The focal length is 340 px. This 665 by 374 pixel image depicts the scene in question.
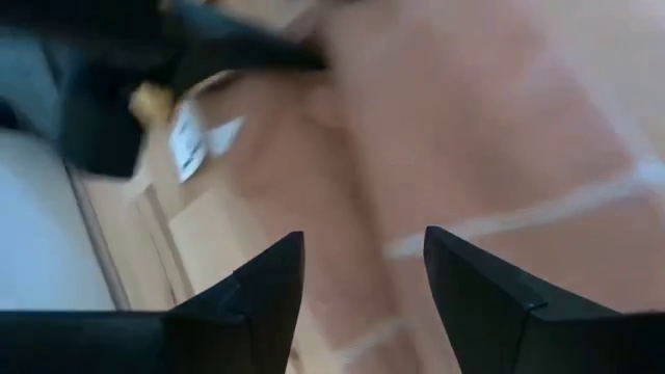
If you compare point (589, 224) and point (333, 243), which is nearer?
point (589, 224)

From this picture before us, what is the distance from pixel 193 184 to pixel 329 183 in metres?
0.097

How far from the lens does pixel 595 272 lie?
129 millimetres

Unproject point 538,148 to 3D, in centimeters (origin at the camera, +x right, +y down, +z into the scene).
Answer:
(8.5, -1.8, 14.0)

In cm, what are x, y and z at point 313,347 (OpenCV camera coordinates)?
(-1.2, 8.3, 17.6)

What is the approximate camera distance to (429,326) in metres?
0.153

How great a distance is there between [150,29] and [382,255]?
13.6cm

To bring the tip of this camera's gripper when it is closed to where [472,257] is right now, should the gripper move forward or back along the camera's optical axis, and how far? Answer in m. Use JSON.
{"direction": "back", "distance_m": 0.027}

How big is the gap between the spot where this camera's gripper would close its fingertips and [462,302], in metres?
0.036

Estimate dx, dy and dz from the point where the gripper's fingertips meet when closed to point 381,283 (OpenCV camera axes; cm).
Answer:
(1.2, 2.6, 5.4)

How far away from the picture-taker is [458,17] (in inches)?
6.10

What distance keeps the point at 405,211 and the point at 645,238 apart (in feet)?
0.296

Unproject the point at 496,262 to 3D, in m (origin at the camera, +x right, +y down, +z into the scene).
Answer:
(0.038, 0.017, 0.079)

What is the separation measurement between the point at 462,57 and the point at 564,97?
45 millimetres

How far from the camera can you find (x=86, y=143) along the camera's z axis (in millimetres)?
130

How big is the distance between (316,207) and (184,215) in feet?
0.324

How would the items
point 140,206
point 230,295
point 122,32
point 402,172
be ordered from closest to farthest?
point 230,295, point 122,32, point 402,172, point 140,206

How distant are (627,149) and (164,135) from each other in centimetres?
25.1

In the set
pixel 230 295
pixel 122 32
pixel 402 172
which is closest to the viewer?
pixel 230 295

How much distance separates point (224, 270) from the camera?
20.3 centimetres

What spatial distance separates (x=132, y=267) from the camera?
9.29 inches

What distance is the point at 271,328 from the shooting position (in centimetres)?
6.9

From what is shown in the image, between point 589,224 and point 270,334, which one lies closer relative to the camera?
point 270,334

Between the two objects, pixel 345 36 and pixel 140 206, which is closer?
pixel 345 36

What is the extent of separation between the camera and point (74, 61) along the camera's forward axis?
124 millimetres

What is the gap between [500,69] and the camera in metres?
0.147

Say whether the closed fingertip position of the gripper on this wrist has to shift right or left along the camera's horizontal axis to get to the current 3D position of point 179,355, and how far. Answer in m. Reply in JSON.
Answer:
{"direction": "left", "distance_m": 0.027}
